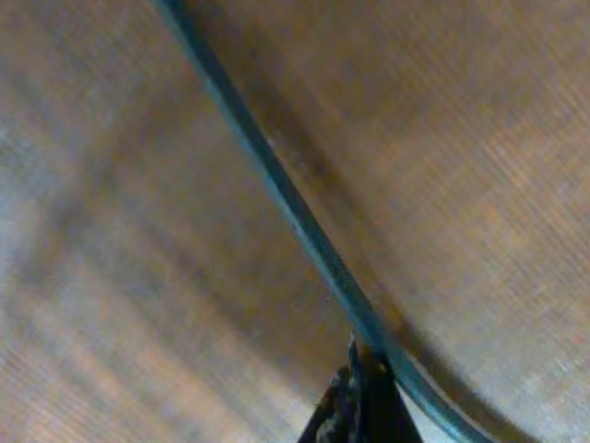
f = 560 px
Looking at this photo, what's the depth of the spot at pixel (x=271, y=5) (millimeters)? 87 mm
In this picture, how far from the camera is the spot at pixel (x=105, y=322) (millimeters)? 100 mm
Estimate the camera's range to the spot at pixel (x=359, y=28). Answer in millimeters. 87 mm
I want to know how far the spot at pixel (x=212, y=346) is from the camera. Answer in millimeters. 100 mm
How far away from the viewer does the spot at pixel (x=443, y=103) sit (millimeters)? 88 mm
How far is the spot at pixel (x=212, y=346) located from the spot at pixel (x=359, y=28) (millimeters)? 59 mm
Roughly how far is the spot at pixel (x=443, y=103) from the spot at pixel (x=549, y=284) in the actual scene (millimeters)? 37 mm
